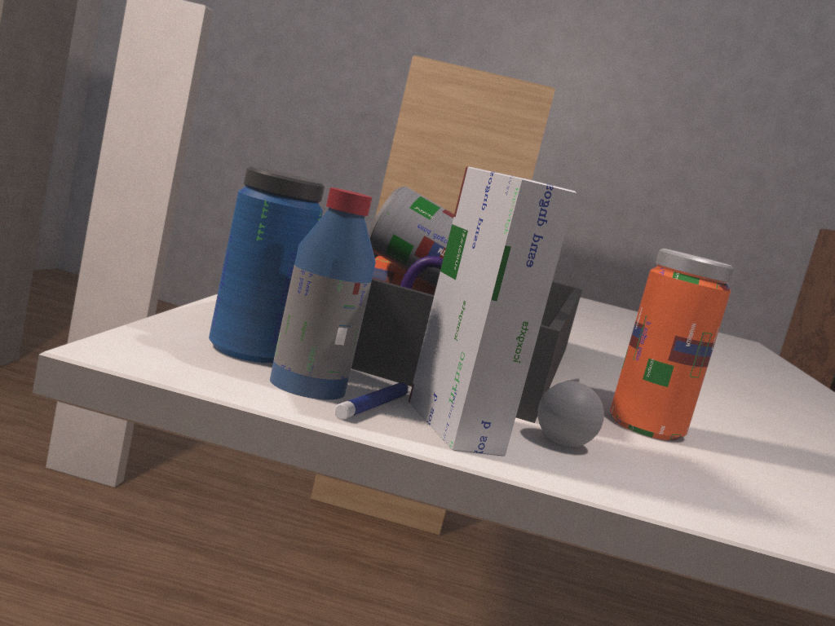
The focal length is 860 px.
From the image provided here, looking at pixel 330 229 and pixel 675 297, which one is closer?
pixel 330 229

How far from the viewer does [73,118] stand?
12.954ft

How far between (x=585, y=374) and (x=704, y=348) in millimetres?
221

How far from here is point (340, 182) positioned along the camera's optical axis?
3.686 m

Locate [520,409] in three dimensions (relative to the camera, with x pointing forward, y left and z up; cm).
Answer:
(67.0, -8.1, -7.6)

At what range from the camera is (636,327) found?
2.370 feet

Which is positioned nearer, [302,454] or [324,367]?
[302,454]

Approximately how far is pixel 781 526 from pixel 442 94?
5.214 ft

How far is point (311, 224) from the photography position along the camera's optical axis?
2.102 ft

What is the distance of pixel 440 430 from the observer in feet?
1.891

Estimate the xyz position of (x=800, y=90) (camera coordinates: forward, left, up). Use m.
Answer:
(3.158, -1.411, 0.822)

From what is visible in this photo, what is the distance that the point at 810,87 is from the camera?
314.8 centimetres

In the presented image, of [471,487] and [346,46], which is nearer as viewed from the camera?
[471,487]

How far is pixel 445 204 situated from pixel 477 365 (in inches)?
59.87

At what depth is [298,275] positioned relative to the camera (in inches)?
23.13

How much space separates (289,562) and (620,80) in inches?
91.57

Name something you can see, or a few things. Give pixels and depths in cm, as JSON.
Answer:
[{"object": "jar", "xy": [262, 261], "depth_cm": 62.9}, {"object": "pen", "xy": [370, 400], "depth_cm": 59.1}]

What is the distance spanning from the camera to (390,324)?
687mm
